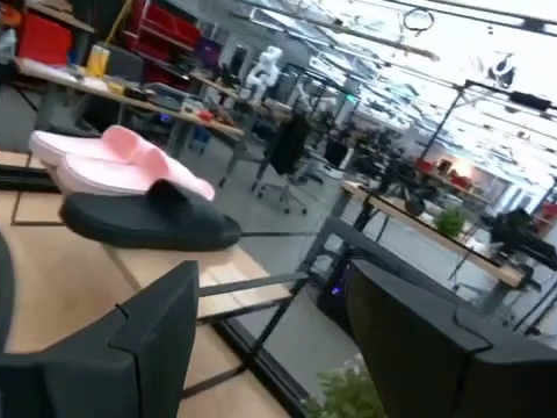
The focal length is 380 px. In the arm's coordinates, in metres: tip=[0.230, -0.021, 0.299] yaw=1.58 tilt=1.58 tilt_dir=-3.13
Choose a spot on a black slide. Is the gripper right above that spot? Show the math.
Black slide: pixel (165, 220)
Spot straight below the gripper: below the picture
Gap right in the picture ≈ -0.047 m
Gap up in the picture ≈ 0.326 m
Picture right, in the arm's axes = (cos(yaw), sin(yaw)) = (cos(1.58), sin(1.58)) = (-0.009, 1.000)
Picture up, in the arm's axes = (-sin(yaw), cos(yaw)) = (-1.000, -0.009)
Move = gap right × picture right + gap up × picture up = -0.047 × (-0.009, 1.000) + 0.326 × (-1.000, -0.009) = (-0.326, -0.050) m
New position = tip + move = (0.230, -0.021) + (-0.326, -0.050) = (-0.096, -0.071) m
Length of the move = √((-0.326)² + (-0.050)²) = 0.330 m
Lined up (within 0.02 m)? 0.330 ≥ 0.02, so no
